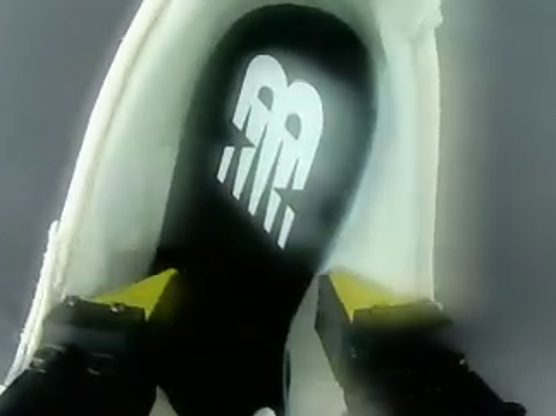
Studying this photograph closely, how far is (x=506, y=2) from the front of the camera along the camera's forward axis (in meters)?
0.142

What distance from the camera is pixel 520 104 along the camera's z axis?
15.6cm

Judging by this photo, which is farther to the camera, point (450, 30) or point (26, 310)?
point (26, 310)

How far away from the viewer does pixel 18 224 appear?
0.163 meters

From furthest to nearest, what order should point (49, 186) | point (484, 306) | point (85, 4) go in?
point (484, 306), point (49, 186), point (85, 4)

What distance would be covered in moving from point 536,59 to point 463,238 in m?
0.106

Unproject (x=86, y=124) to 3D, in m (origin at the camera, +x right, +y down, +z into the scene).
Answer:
(-0.090, -0.037, 0.151)

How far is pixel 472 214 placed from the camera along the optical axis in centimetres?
16.9

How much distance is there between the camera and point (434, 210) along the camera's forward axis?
0.550 ft

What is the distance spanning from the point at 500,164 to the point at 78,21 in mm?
225

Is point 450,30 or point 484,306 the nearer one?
point 450,30

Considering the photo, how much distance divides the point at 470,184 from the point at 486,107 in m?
0.040

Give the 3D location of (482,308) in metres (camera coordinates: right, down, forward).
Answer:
(0.120, 0.064, 0.185)

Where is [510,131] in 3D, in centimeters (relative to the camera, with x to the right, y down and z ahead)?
(12.3, -3.4, 15.9)

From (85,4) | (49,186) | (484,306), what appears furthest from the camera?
(484,306)

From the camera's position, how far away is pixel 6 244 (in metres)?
0.167

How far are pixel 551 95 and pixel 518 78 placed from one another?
0.028 meters

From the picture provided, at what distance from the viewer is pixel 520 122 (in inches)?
6.24

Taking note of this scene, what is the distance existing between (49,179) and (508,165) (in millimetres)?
238

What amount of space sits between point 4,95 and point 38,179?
0.050m

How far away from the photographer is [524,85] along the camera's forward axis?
0.153m

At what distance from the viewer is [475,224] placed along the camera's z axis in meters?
0.171

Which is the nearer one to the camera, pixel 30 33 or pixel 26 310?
pixel 30 33
